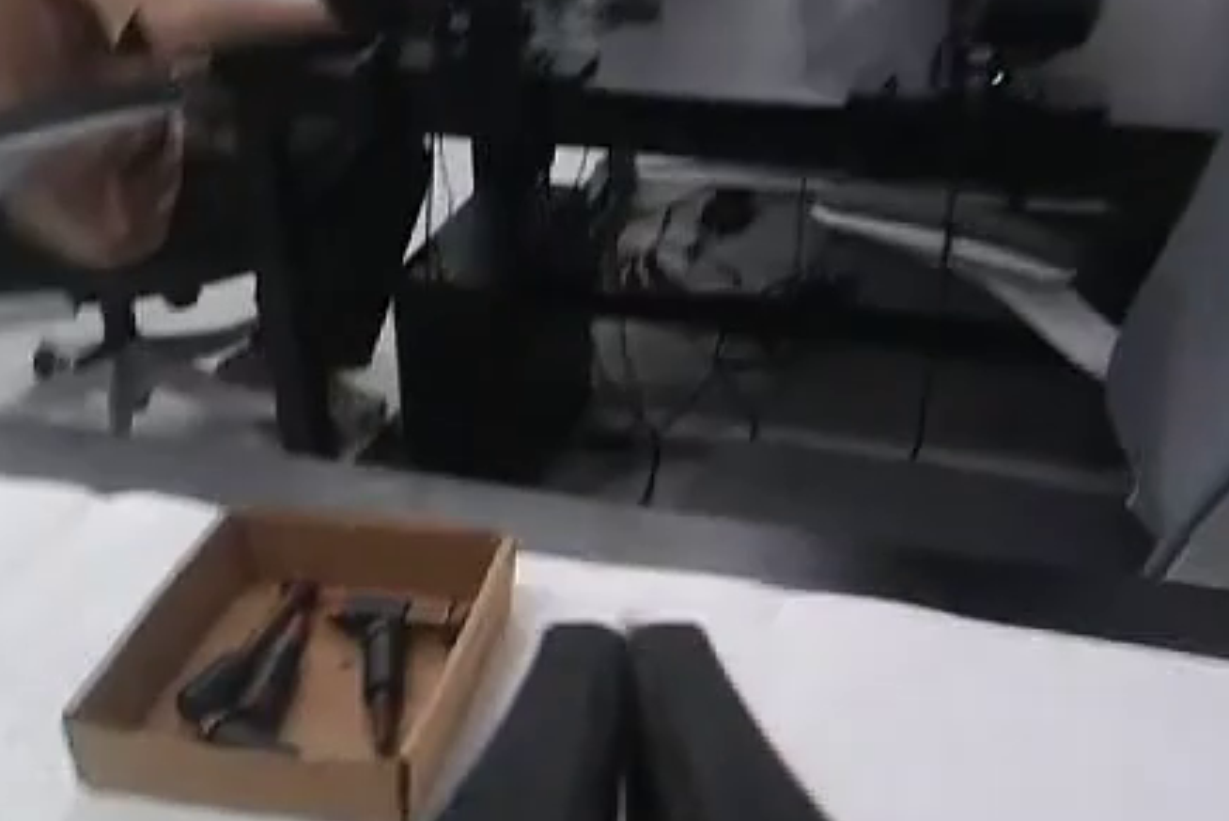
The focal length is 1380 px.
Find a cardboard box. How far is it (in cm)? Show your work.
Location: (133, 743)
Edge pixels: (123, 640), (476, 686)
Apparent span = sqrt((476 - 123)**2 + (686 - 640)**2) = 356 px
Actual span ~ 16.1 cm
Depth = focal length * actual span / apparent span = 1380 * 16.1 / 356 = 62.4 cm
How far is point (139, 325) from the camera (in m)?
2.270
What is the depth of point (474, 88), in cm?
152.7
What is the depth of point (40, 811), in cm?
58.9
